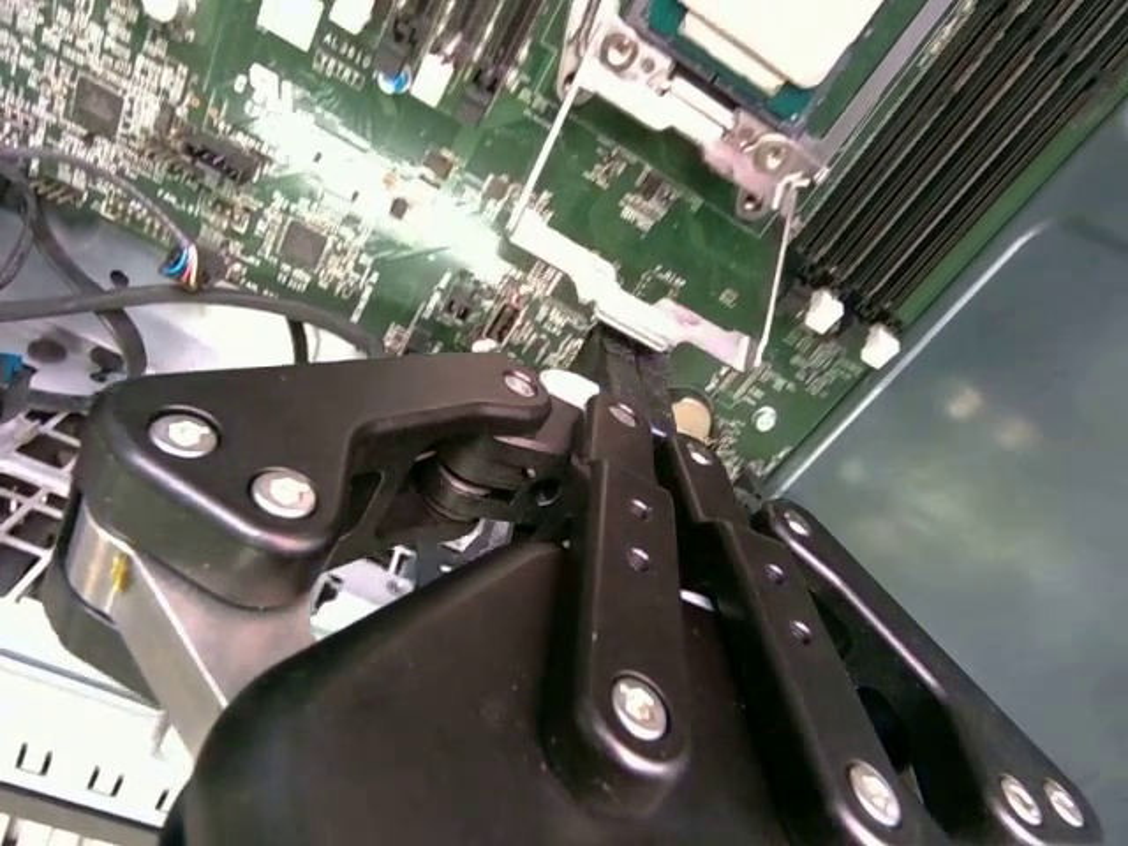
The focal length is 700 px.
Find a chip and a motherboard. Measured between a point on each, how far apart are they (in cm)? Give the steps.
Chip: pixel (96, 106), depth ≈ 17.7 cm
Motherboard: pixel (781, 175), depth ≈ 17.9 cm
Offset across the image ≈ 17.6 cm
Depth offset = 17.9 - 17.7 = 0.2 cm
Straight-line distance = √(offset across the image² + depth offset²) = √(17.6² + 0.2²) = 17.6 cm
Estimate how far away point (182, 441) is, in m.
0.070
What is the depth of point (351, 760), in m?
0.053
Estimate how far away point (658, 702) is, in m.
0.064
